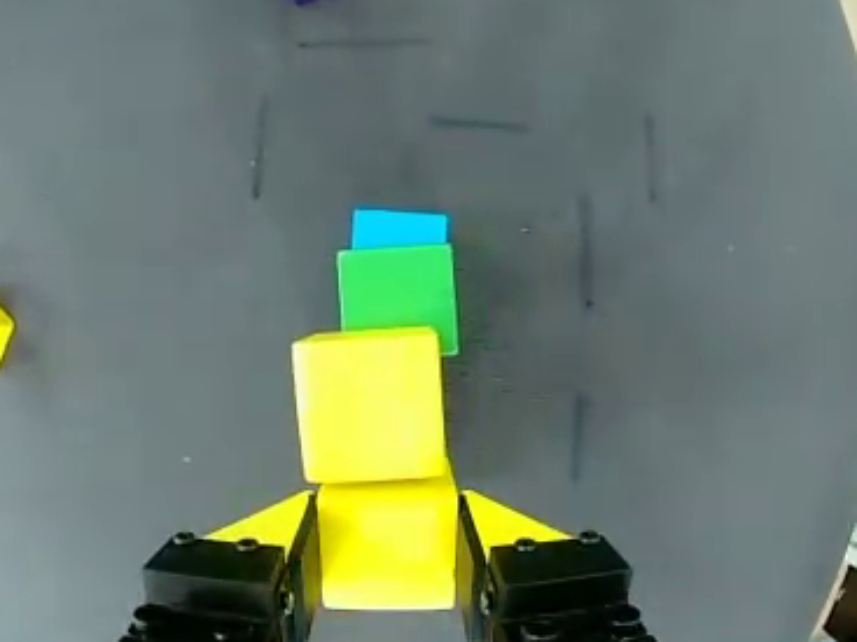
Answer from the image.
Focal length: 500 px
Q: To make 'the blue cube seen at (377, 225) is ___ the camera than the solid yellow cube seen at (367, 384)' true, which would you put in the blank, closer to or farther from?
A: farther from
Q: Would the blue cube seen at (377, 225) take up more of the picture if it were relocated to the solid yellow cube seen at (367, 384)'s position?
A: yes
